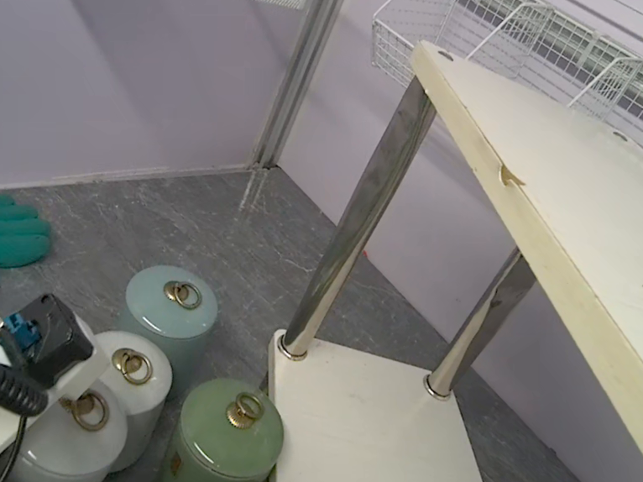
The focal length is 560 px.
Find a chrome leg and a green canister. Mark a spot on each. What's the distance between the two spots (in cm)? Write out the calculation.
Chrome leg: pixel (412, 117), depth ~ 41.3 cm
Green canister: pixel (222, 453), depth ~ 39.2 cm
Gap across the image ~ 26.0 cm
Depth gap = 41.3 - 39.2 = 2.1 cm
Total distance = sqrt(gap across the image**2 + depth gap**2) = sqrt(26.0**2 + 2.1**2) = 26.1 cm
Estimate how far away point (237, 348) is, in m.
0.60
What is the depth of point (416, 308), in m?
0.79
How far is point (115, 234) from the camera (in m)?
0.66
